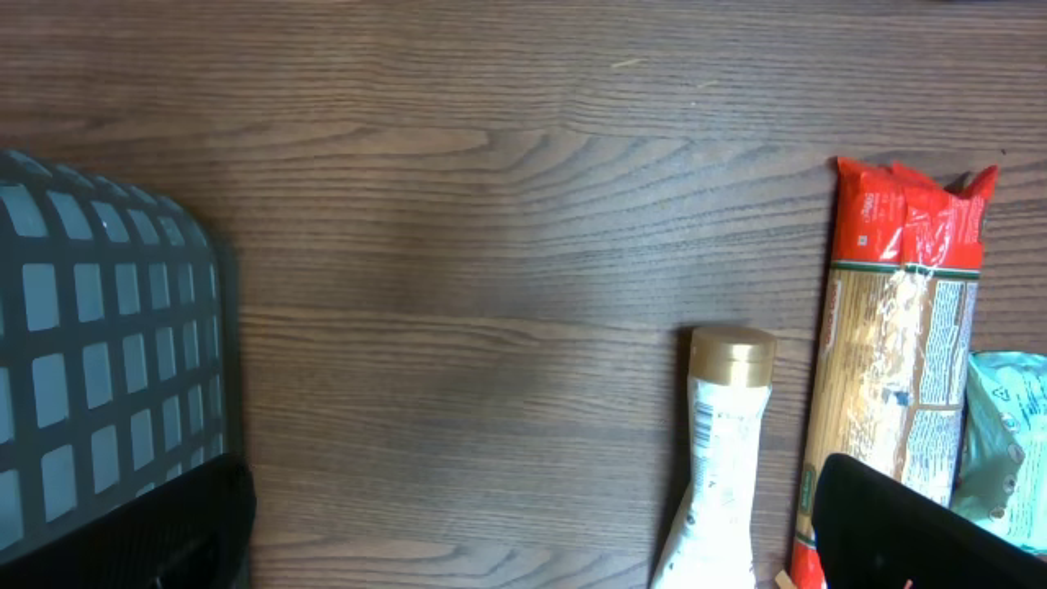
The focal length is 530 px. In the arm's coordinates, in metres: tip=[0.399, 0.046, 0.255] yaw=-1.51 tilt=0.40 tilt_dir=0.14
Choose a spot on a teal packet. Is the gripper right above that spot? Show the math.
Teal packet: pixel (1002, 488)
Going straight down, the gripper lands at: (537, 321)
Offset right in the picture ≈ 0.287 m
Offset up in the picture ≈ -0.095 m
Picture right, in the arm's axes = (cos(yaw), sin(yaw)) = (cos(-1.51), sin(-1.51)) = (0.061, -0.998)
Picture up, in the arm's axes = (-sin(yaw), cos(yaw)) = (0.998, 0.061)
Move = offset right × picture right + offset up × picture up = 0.287 × (0.061, -0.998) + (-0.095) × (0.998, 0.061) = (-0.077, -0.292) m
Goal = tip + move = (0.399, 0.046) + (-0.077, -0.292) = (0.322, -0.246) m
Length of the move = √((-0.077)² + (-0.292)²) = 0.302 m
Lined up (within 0.02 m)? 0.302 ≥ 0.02, so no
